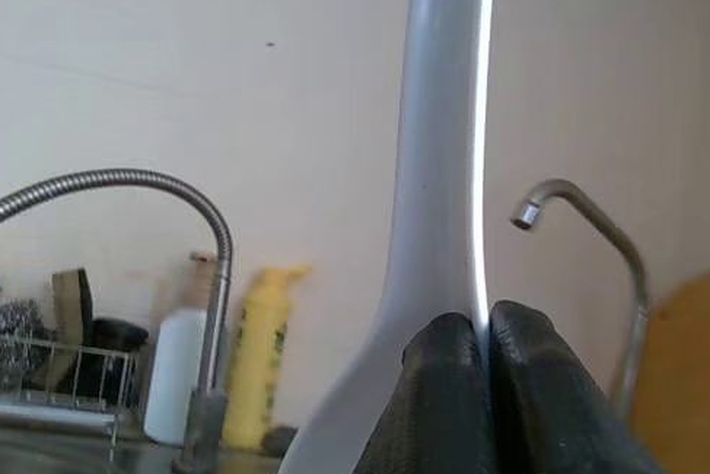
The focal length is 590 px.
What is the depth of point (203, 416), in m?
0.525
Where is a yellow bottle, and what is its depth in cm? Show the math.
Position in the image: (260, 356)
Endpoints: (235, 348), (280, 359)
Apparent span = √((280 - 235)² + (359 - 348)²) = 46 px
True span ≈ 4.7 cm
Distance = focal length · true span / apparent span = 590 · 4.7 / 46 = 60.3 cm
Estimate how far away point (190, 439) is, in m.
0.518
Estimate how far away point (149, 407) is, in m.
0.574
